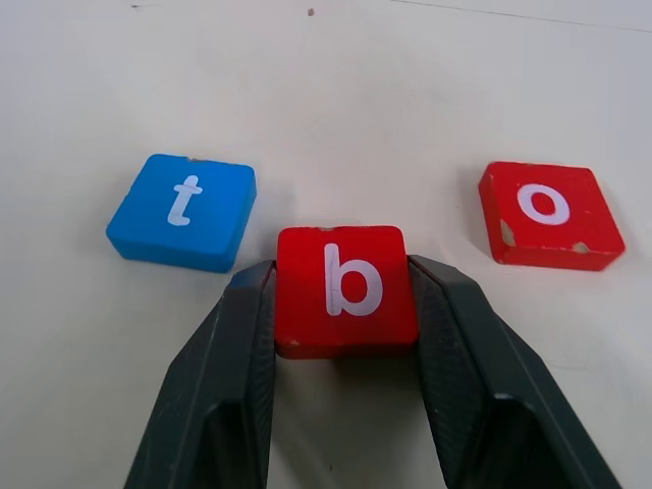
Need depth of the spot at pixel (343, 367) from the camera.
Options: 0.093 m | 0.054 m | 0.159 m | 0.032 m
0.093 m
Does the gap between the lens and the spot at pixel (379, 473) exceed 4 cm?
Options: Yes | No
Yes
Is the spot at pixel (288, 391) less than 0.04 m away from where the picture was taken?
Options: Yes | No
No
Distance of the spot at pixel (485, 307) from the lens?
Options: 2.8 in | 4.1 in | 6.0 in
2.8 in
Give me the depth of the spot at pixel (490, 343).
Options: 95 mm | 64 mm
64 mm
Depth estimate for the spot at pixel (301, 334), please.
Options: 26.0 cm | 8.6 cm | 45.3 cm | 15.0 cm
8.6 cm
